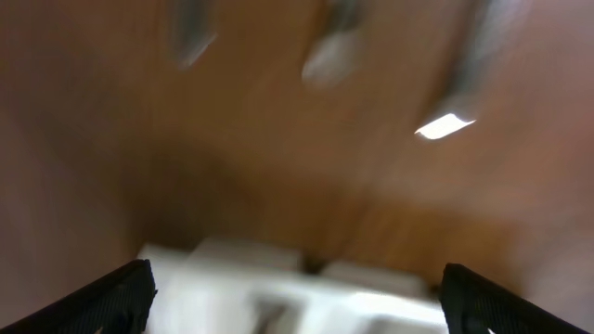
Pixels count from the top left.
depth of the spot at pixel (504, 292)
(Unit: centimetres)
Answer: 7 centimetres
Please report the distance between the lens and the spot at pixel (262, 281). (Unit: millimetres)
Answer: 201 millimetres
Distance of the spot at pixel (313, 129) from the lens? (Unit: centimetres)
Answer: 19 centimetres
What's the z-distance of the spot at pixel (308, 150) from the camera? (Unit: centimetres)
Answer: 20 centimetres
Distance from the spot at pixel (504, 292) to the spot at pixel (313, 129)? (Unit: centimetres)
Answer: 14 centimetres
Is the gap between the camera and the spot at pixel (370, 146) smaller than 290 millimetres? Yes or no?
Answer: Yes
